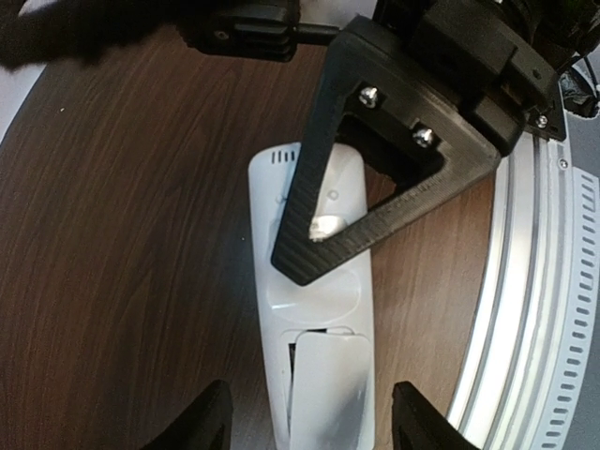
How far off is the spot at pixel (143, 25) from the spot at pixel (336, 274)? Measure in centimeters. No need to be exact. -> 48 cm.
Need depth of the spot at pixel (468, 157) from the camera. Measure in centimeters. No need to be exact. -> 9 cm.
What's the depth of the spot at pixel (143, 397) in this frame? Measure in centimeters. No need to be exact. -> 23 cm.
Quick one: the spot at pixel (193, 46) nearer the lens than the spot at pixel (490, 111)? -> No.
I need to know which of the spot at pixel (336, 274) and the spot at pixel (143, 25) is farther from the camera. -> The spot at pixel (143, 25).
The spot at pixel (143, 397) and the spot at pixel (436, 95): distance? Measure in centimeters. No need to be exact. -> 30 cm.
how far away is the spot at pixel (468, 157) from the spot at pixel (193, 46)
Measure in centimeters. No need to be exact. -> 13 cm.
